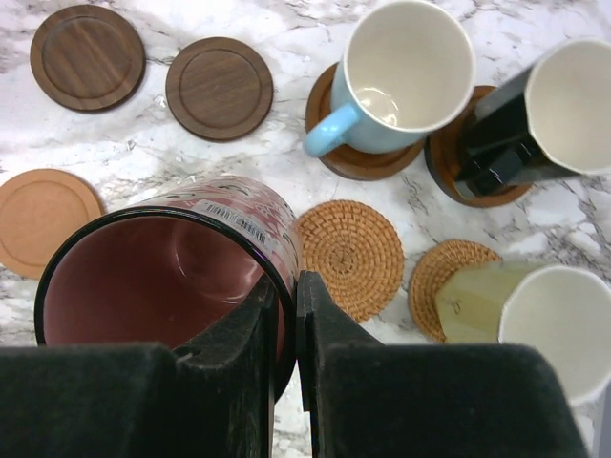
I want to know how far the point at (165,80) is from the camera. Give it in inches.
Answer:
The depth is 12.5 in.
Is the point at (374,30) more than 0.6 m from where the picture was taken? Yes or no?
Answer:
no
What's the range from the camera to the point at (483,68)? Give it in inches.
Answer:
The point at (483,68) sits about 13.7 in away.
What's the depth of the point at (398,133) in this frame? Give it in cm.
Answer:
Approximately 22.5 cm.
